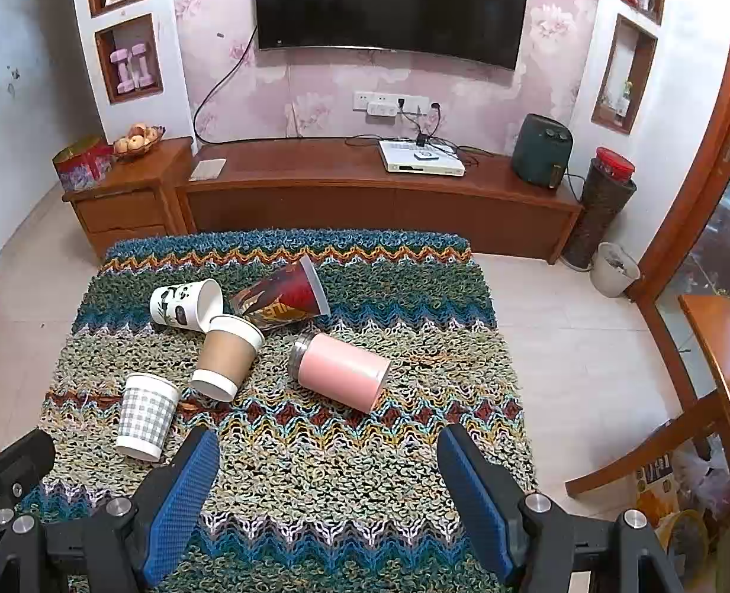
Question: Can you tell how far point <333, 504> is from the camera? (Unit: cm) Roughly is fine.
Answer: Looks like 33 cm.

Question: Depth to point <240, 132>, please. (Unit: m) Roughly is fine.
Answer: Approximately 1.55 m.

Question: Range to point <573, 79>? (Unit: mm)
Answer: Point <573, 79> sits about 1340 mm away.

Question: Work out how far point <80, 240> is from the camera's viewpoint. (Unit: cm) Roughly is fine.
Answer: Estimated at 160 cm.

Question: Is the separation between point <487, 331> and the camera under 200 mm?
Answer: No.

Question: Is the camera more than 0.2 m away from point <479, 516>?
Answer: No.

